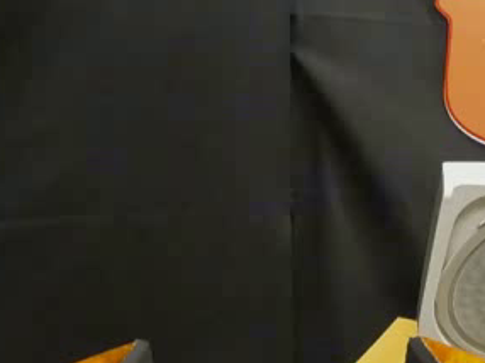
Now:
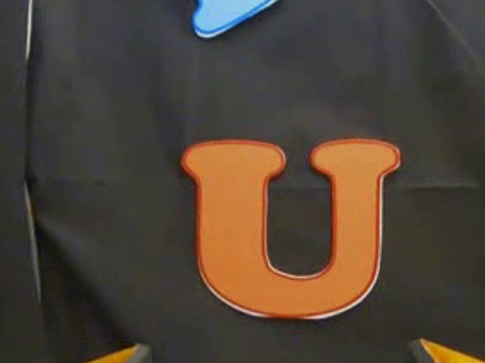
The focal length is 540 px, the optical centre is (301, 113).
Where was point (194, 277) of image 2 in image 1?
[438, 106]
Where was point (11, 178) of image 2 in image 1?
[272, 15]
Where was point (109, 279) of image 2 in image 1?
[356, 105]
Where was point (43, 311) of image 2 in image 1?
[282, 142]
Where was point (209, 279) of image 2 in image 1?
[451, 108]
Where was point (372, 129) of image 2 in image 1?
out of view
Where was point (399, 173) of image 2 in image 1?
out of view
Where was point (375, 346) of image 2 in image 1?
out of view
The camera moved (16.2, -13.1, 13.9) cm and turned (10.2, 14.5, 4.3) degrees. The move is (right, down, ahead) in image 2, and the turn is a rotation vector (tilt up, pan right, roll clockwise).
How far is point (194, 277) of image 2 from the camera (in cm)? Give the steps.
Match in image 1: (438, 106)
Lens distortion: too large to triangulate
Estimated depth ≈ 74.5 cm
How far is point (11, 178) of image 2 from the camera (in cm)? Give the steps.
Match in image 1: (272, 15)
Lens distortion: too large to triangulate
Estimated depth ≈ 74.1 cm
